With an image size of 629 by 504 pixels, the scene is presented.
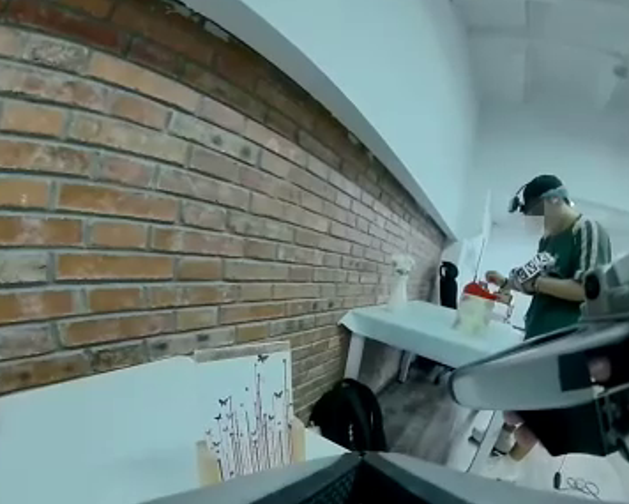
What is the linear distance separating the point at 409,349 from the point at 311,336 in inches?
16.40

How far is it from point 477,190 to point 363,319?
223.3 cm

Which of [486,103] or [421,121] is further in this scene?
[486,103]

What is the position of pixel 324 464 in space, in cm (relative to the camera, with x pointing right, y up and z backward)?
(0.1, -7.9, -8.0)

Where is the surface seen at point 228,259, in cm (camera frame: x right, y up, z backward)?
(-21.4, -1.3, -67.9)

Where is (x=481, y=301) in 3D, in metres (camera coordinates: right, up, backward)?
(0.767, -0.200, -1.067)

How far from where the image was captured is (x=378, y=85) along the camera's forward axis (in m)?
0.878

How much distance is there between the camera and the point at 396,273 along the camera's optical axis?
4.339ft

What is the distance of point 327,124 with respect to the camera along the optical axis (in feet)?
2.990

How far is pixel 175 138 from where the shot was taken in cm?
54.4

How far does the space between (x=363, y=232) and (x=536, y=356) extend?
112.5cm

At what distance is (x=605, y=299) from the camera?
0.110 m

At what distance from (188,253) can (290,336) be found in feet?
1.500

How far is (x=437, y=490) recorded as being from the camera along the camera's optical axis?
0.171ft

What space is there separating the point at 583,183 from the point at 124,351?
3429 mm

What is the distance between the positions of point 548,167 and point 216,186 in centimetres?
301.4

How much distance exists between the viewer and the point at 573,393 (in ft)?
0.243

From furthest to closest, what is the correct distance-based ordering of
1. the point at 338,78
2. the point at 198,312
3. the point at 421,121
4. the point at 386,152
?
the point at 421,121, the point at 386,152, the point at 338,78, the point at 198,312

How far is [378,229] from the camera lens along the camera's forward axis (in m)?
1.332

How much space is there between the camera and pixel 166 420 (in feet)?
0.932

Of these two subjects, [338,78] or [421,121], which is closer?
[338,78]

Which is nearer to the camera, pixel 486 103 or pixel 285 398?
pixel 285 398

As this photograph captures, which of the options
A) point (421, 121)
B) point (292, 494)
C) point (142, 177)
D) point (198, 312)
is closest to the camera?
point (292, 494)
